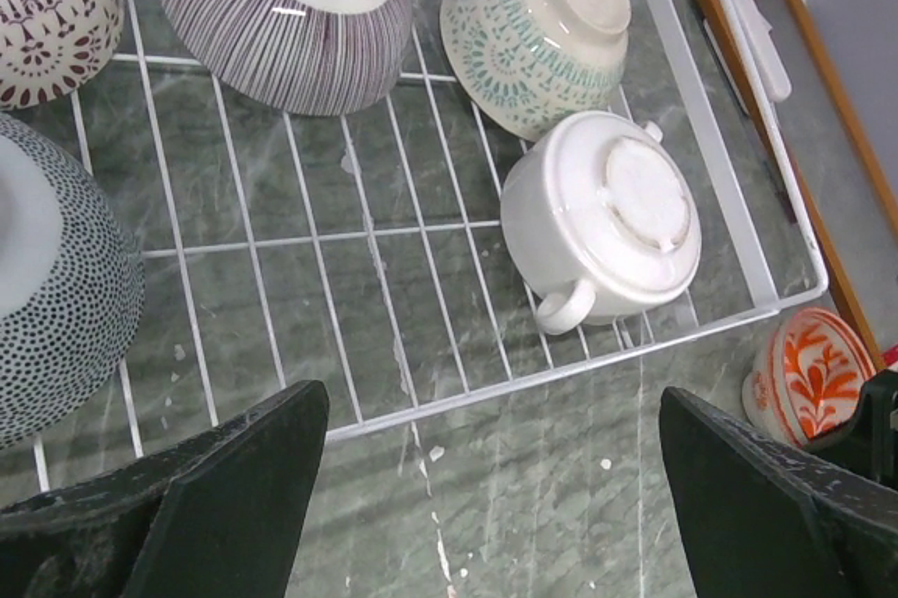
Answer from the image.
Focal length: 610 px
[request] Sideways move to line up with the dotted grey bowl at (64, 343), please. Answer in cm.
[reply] left: 12.1 cm
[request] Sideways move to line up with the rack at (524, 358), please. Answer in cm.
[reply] right: 1.3 cm
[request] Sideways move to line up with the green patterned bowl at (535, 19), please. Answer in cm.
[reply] right: 1.5 cm
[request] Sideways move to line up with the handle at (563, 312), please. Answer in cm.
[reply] right: 2.8 cm
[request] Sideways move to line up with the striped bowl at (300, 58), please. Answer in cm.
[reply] left: 8.4 cm
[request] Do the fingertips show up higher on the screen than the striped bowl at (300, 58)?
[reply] no
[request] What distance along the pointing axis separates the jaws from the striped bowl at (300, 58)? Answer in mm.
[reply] approximately 160 mm
